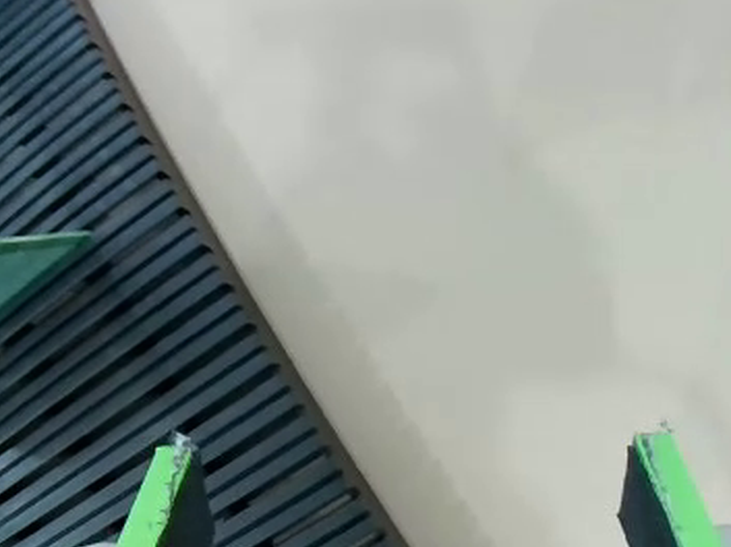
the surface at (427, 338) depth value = 25.9 cm
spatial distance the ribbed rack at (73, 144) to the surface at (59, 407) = 9.9 cm
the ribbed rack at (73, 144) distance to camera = 26.9 cm
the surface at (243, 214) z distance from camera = 27.6 cm
